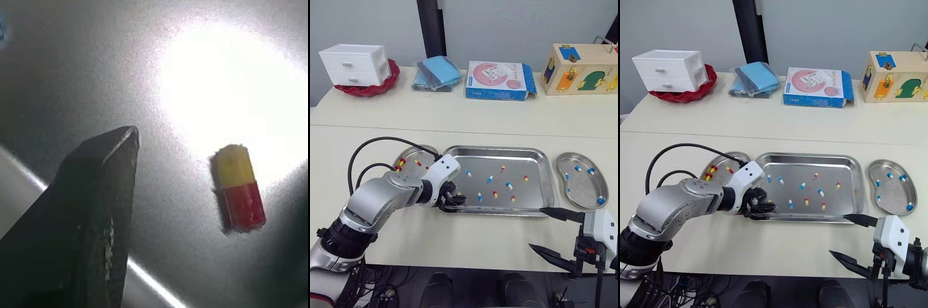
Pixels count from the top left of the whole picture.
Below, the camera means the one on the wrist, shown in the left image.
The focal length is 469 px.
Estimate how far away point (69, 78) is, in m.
0.107
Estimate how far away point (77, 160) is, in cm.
9.0
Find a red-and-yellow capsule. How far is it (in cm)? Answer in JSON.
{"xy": [239, 187], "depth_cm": 10.1}
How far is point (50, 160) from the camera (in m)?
0.102
